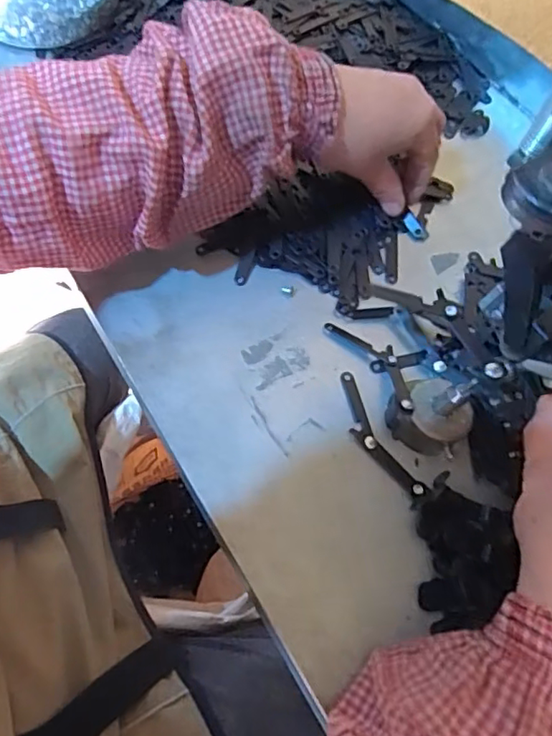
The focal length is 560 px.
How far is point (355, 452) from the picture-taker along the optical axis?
1.186ft

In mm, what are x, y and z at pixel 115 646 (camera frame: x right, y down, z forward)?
(-144, 244, 504)

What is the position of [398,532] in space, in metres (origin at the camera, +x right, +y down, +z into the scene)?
(0.068, 0.093, 0.349)

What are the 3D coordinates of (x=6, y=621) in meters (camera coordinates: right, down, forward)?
(-0.197, 0.183, 0.401)

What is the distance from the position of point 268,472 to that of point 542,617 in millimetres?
150

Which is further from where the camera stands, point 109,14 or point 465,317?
point 109,14

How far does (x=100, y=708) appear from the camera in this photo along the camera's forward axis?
16.69 inches

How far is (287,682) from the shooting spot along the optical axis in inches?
19.69

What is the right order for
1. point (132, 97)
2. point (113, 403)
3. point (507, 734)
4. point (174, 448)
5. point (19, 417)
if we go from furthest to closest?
point (113, 403)
point (19, 417)
point (174, 448)
point (132, 97)
point (507, 734)

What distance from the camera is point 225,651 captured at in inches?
20.84

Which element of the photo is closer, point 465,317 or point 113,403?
point 465,317

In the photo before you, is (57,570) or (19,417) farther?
(19,417)

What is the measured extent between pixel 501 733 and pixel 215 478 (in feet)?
0.570

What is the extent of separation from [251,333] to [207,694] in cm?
31.4

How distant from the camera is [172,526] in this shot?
1.064 meters

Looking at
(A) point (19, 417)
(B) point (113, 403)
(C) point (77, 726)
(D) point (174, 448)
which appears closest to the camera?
(D) point (174, 448)

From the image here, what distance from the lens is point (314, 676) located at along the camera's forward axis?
1.023 feet

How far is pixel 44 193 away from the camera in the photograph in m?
0.280

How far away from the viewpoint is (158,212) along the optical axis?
326mm

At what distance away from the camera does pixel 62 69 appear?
0.287m

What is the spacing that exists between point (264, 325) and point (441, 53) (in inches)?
12.12

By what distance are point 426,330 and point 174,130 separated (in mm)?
213

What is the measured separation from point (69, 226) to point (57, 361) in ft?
1.101
